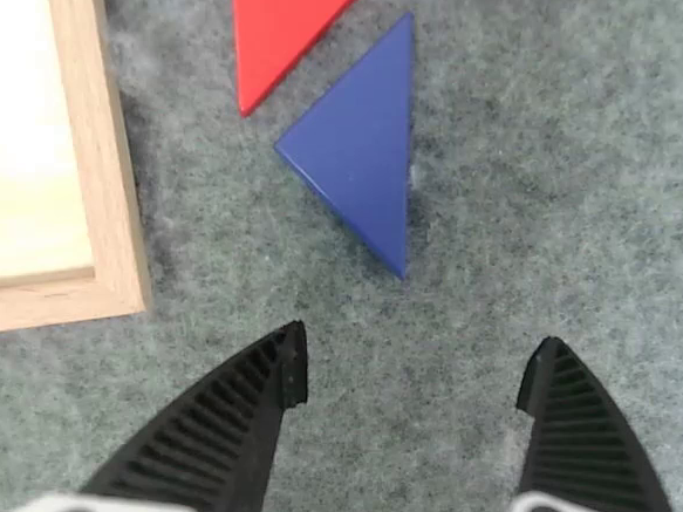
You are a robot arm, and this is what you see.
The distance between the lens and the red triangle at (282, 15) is 13 cm.
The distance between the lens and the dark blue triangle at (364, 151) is 13 cm.
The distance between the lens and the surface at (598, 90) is 15 cm.
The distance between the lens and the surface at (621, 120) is 15 cm.
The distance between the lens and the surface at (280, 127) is 14 cm.
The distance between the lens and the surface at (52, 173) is 14 cm.
